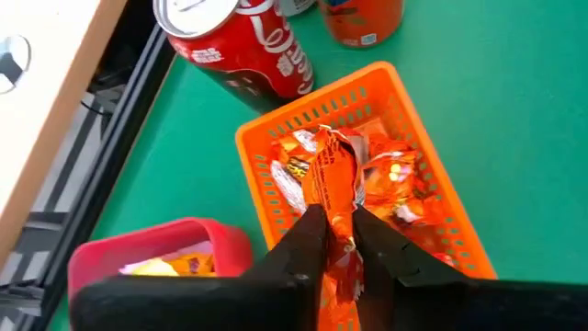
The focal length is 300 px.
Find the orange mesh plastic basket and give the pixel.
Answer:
[411, 122]

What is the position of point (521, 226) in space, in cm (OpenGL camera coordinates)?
(15.1, -3.9, -19.8)

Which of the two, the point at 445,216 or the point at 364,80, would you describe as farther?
the point at 364,80

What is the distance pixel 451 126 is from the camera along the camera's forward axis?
221 mm

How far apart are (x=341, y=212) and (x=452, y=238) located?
11.1 cm

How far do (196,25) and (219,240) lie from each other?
0.13 metres

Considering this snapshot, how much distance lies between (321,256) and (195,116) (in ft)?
0.84

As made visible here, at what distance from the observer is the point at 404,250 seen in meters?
0.07

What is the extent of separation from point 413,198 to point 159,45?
0.29 metres

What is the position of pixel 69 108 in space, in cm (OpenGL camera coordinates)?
(-26.1, 7.0, -33.8)

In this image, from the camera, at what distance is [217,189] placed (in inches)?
10.73

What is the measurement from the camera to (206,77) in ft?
0.97

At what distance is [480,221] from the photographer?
20.6cm

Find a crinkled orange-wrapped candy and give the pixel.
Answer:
[333, 179]

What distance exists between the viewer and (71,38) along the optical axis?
0.33 m

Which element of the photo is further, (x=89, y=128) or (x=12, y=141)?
(x=89, y=128)

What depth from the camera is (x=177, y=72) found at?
308mm

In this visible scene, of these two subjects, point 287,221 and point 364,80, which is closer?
point 364,80

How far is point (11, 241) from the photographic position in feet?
1.11
